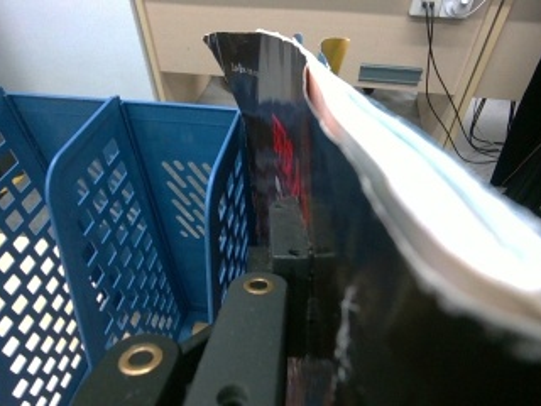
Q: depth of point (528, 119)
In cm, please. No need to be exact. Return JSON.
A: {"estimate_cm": 104}
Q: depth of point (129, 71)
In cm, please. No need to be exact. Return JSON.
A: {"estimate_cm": 144}
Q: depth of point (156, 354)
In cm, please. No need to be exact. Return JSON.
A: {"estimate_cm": 6}
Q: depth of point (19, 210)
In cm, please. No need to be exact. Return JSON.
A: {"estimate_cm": 27}
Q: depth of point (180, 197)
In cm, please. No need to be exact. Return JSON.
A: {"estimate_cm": 29}
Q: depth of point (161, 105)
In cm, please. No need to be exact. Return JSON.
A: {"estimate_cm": 23}
